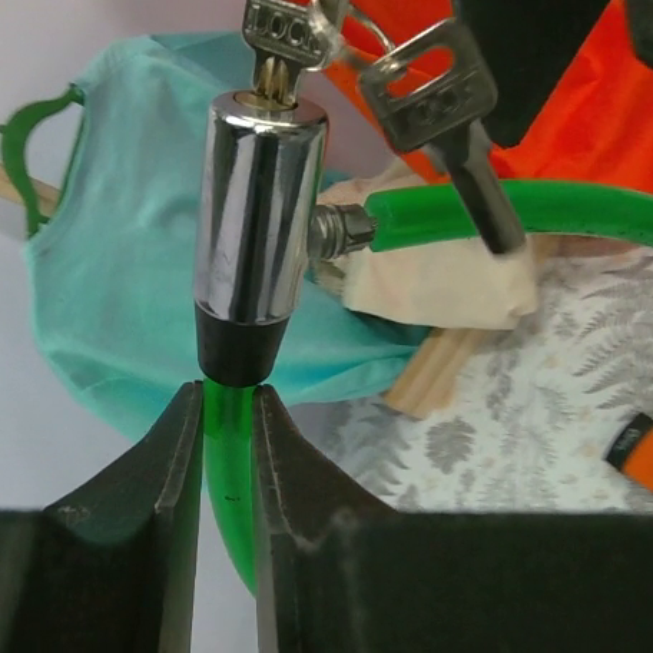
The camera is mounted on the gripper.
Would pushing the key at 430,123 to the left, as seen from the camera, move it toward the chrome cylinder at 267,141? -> yes
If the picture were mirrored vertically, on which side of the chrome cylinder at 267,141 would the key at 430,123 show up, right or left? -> right
